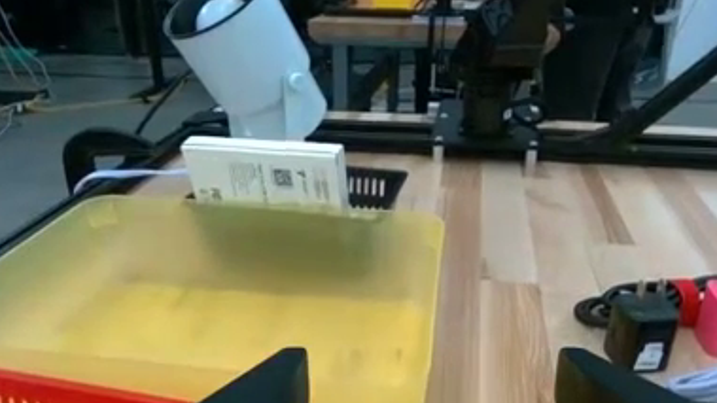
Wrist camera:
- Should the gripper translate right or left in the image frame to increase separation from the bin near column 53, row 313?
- right
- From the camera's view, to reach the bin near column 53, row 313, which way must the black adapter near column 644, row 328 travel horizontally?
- left
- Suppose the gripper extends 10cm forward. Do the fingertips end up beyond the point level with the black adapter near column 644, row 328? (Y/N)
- N
